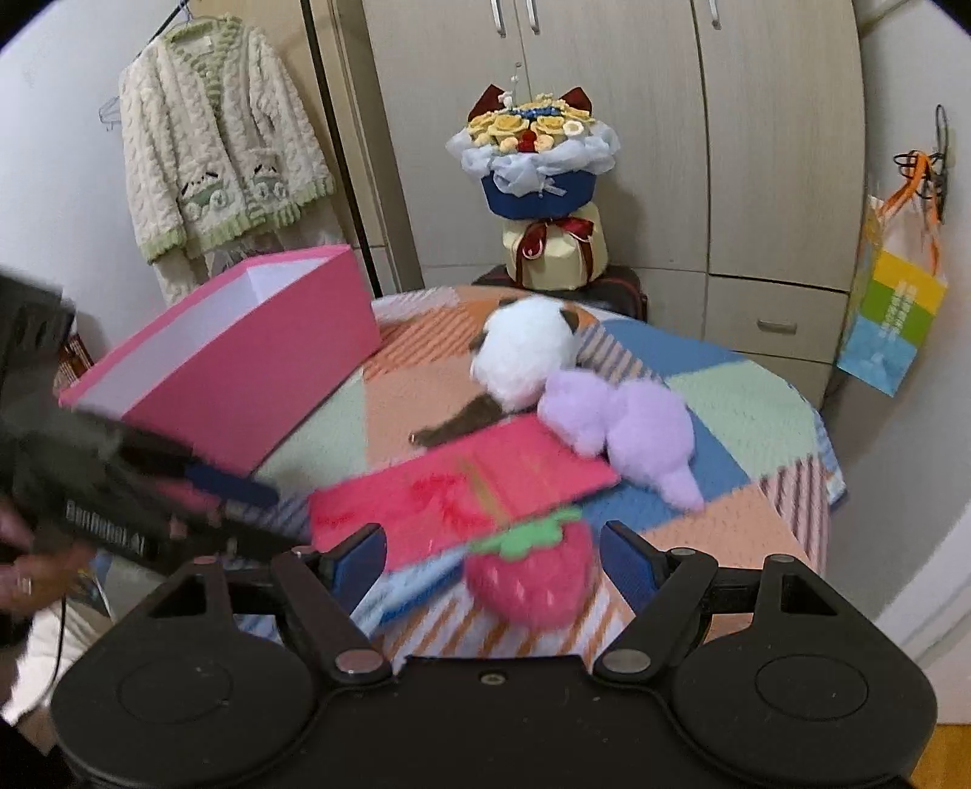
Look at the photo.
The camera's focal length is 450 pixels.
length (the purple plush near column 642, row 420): 103 mm
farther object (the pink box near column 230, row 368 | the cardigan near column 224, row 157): the cardigan
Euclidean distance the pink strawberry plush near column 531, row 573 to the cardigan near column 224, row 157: 1168 mm
